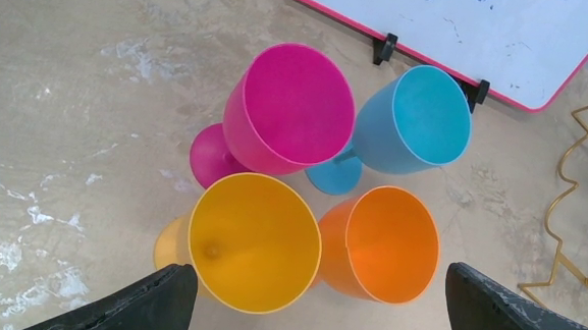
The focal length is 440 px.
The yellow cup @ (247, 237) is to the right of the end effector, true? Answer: No.
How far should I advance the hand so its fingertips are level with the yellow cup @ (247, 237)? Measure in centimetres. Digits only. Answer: 12.7
